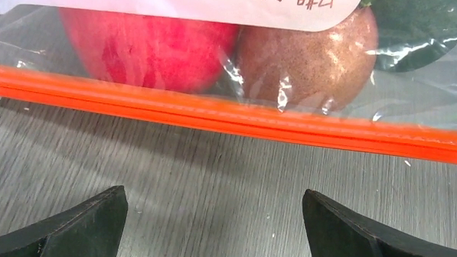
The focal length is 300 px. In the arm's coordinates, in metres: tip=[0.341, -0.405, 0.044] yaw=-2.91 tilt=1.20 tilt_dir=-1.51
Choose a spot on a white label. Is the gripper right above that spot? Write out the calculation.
White label: at (288, 1)
Where the gripper would land: (196, 200)
Error right in the picture ≈ -0.009 m (measured in the arm's xy plane; from this camera angle, the point appears right of the landing spot)
Error up in the picture ≈ 0.048 m
Picture right, in the arm's axes = (cos(yaw), sin(yaw)) = (cos(-2.91), sin(-2.91)) = (-0.973, -0.230)
Picture up, in the arm's axes = (-sin(yaw), cos(yaw)) = (0.230, -0.973)
Move = error right * picture right + error up * picture up = -0.009 * (-0.973, -0.230) + 0.048 * (0.230, -0.973) = (0.020, -0.045) m
Target = tip + move = (0.341, -0.405) + (0.020, -0.045) = (0.361, -0.450) m
Distance to move = sqrt(0.020^2 + (-0.045)^2) = 0.049 m
Lined up (within 0.02 m)? 0.049 >= 0.02, so no
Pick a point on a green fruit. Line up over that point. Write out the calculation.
Green fruit: at (418, 11)
Where the gripper would land: (196, 200)
Error right in the picture ≈ 0.034 m
Error up in the picture ≈ 0.051 m
Picture right, in the arm's axes = (cos(yaw), sin(yaw)) = (cos(-2.91), sin(-2.91)) = (-0.973, -0.230)
Picture up, in the arm's axes = (-sin(yaw), cos(yaw)) = (0.230, -0.973)
Move = error right * picture right + error up * picture up = 0.034 * (-0.973, -0.230) + 0.051 * (0.230, -0.973) = (-0.021, -0.057) m
Target = tip + move = (0.341, -0.405) + (-0.021, -0.057) = (0.320, -0.462) m
Distance to move = sqrt((-0.021)^2 + (-0.057)^2) = 0.061 m
Lined up to begin with (within 0.02 m)? 0.061 >= 0.02, so no
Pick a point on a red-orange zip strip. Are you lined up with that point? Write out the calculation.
Red-orange zip strip: at (210, 114)
Where the gripper would land: (196, 200)
Error right in the picture ≈ -0.021 m (measured in the arm's xy plane; from this camera angle, the point appears right of the landing spot)
Error up in the picture ≈ 0.020 m
Picture right, in the arm's axes = (cos(yaw), sin(yaw)) = (cos(-2.91), sin(-2.91)) = (-0.973, -0.230)
Picture up, in the arm's axes = (-sin(yaw), cos(yaw)) = (0.230, -0.973)
Move = error right * picture right + error up * picture up = -0.021 * (-0.973, -0.230) + 0.020 * (0.230, -0.973) = (0.025, -0.015) m
Target = tip + move = (0.341, -0.405) + (0.025, -0.015) = (0.366, -0.420) m
Distance to move = sqrt(0.025^2 + (-0.015)^2) = 0.029 m
Lined up (within 0.02 m)? 0.029 >= 0.02, so no
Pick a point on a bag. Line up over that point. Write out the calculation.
Bag: at (344, 62)
Where the gripper would land: (196, 200)
Error right in the picture ≈ 0.018 m
Error up in the picture ≈ 0.037 m
Picture right, in the arm's axes = (cos(yaw), sin(yaw)) = (cos(-2.91), sin(-2.91)) = (-0.973, -0.230)
Picture up, in the arm's axes = (-sin(yaw), cos(yaw)) = (0.230, -0.973)
Move = error right * picture right + error up * picture up = 0.018 * (-0.973, -0.230) + 0.037 * (0.230, -0.973) = (-0.009, -0.040) m
Target = tip + move = (0.341, -0.405) + (-0.009, -0.040) = (0.332, -0.445) m
Distance to move = sqrt((-0.009)^2 + (-0.040)^2) = 0.041 m
Lined up to begin with (within 0.02 m)? 0.041 >= 0.02, so no
